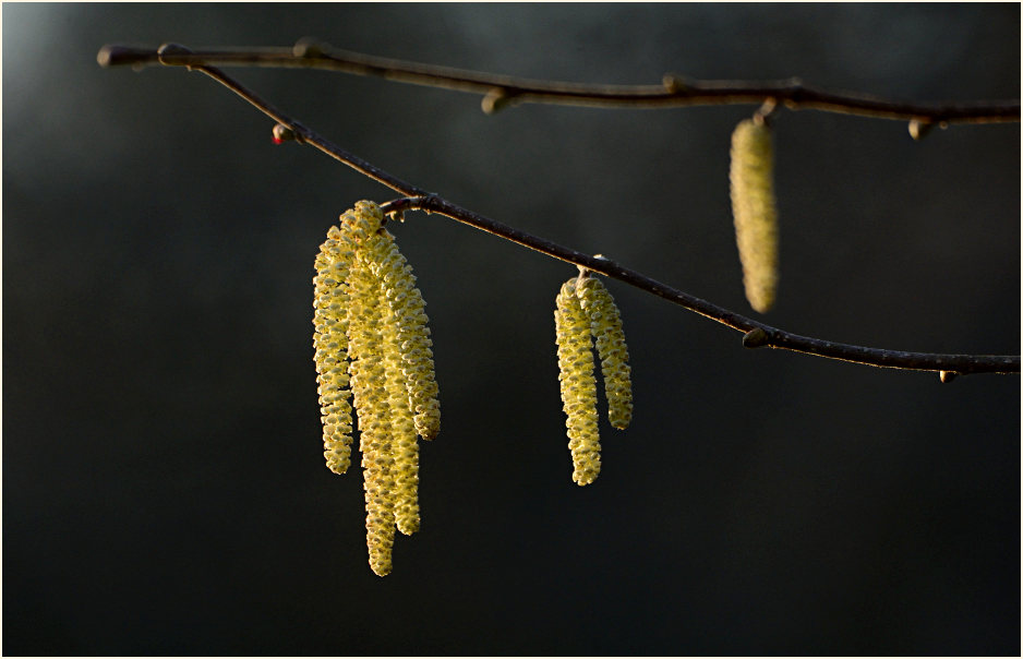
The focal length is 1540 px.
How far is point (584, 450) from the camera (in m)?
0.260
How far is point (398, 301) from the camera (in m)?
0.248
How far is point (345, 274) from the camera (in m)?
0.249
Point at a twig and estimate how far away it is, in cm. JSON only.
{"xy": [610, 266], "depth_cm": 24.4}
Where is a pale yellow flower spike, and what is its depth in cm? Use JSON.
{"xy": [372, 388], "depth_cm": 25.2}
